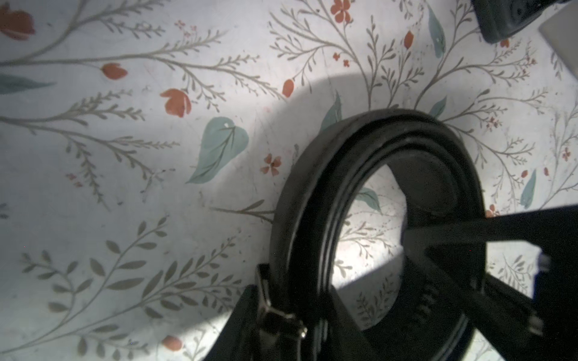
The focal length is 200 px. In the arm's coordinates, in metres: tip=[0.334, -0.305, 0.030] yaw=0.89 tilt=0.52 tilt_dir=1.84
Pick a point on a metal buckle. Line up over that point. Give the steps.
Metal buckle: at (277, 317)
Going straight down, the gripper lands at: (289, 295)
Offset right in the image ≈ -0.010 m
Offset up in the image ≈ 0.002 m
Image right, in the arm's axes = (cos(yaw), sin(yaw)) = (cos(0.89), sin(0.89)) = (0.629, 0.777)
Image up, in the arm's axes = (-sin(yaw), cos(yaw)) = (-0.777, 0.629)
Move = offset right × image right + offset up × image up = -0.010 × (0.629, 0.777) + 0.002 × (-0.777, 0.629) = (-0.008, -0.007) m
Target = tip + move = (0.334, -0.305) + (-0.008, -0.007) = (0.326, -0.312) m
Length of the move = √((-0.008)² + (-0.007)²) = 0.011 m
Already lined up (within 0.02 m)? 0.011 < 0.02, so yes
